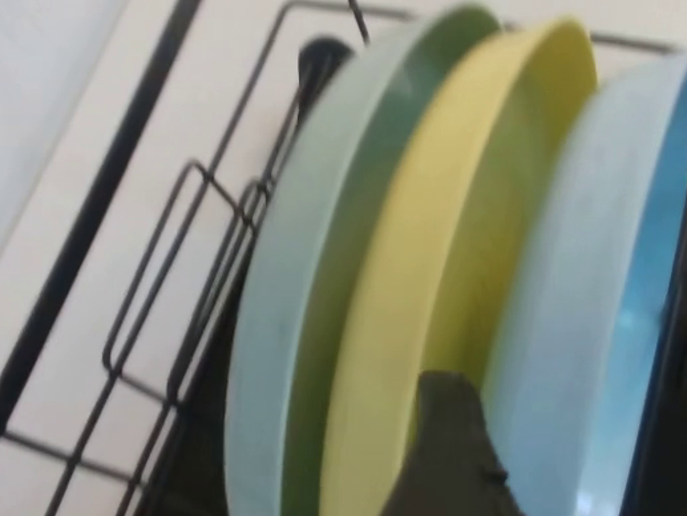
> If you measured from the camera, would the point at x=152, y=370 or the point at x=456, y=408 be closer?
The point at x=456, y=408 is nearer the lens.
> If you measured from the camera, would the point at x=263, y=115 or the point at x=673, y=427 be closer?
The point at x=673, y=427 is nearer the lens.
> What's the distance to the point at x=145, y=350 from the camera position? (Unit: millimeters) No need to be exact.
About 454 millimeters.
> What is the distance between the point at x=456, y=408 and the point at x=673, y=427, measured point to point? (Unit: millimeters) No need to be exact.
roughly 256 millimeters
